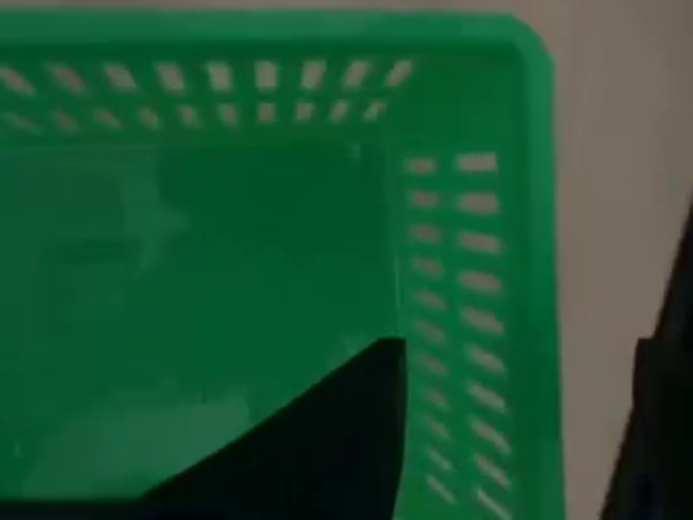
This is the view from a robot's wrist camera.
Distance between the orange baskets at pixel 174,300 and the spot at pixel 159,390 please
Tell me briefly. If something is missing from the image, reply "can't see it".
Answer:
can't see it
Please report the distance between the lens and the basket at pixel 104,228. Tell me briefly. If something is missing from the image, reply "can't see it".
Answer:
Its depth is about 161 millimeters.
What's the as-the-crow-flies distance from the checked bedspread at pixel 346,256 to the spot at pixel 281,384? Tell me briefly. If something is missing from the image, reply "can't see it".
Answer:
can't see it
